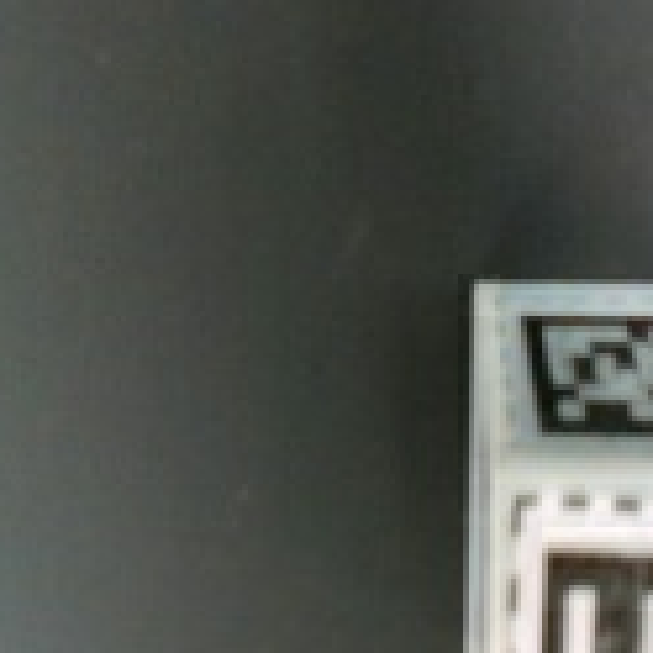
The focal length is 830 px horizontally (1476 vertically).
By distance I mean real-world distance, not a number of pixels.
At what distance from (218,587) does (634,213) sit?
0.204ft

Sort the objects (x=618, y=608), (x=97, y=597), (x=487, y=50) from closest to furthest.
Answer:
1. (x=618, y=608)
2. (x=487, y=50)
3. (x=97, y=597)

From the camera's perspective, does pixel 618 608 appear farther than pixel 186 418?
No

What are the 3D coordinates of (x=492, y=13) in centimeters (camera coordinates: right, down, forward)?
(2.0, -2.1, 9.8)

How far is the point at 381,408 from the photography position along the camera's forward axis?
0.358ft

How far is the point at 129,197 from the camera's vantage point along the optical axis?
0.108 meters

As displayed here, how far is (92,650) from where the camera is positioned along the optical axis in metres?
0.121

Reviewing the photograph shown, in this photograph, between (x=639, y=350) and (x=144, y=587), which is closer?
(x=639, y=350)

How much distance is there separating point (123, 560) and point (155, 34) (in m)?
0.041

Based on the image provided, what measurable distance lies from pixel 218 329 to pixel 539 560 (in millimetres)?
49

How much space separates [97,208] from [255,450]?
0.026 m

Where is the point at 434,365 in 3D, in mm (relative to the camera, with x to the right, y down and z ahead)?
(14, 3, 107)

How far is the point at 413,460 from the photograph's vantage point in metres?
0.110

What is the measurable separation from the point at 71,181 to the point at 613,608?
71 millimetres

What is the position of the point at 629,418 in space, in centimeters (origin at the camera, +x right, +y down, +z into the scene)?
(3.1, 0.5, 8.1)

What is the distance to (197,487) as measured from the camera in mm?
114

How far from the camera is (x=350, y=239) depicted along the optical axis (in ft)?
0.346

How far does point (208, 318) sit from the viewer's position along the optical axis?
0.360ft

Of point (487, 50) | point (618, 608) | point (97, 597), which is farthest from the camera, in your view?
point (97, 597)

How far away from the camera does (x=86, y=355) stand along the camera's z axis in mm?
113

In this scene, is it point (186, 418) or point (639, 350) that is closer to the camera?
point (639, 350)

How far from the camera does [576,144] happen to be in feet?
0.326

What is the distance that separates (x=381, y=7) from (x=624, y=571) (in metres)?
0.047
